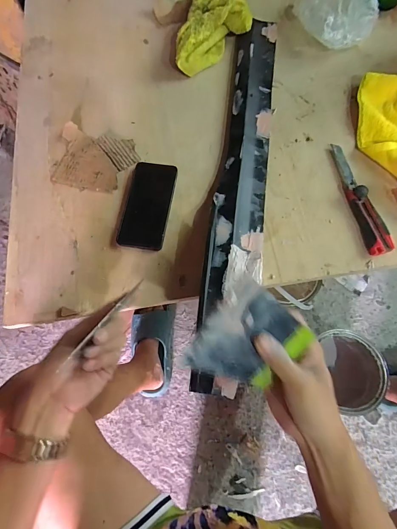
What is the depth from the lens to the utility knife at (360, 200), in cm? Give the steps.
Edges: (339, 146), (382, 254)
True span parallel to the image plane ≈ 20.2 cm
Apparent span = √((382 - 339)² + (254 - 146)²) = 116 px
Focal length ≈ 310 px
Distance = focal length · true span / apparent span = 310 · 20.2 / 116 = 54.0 cm
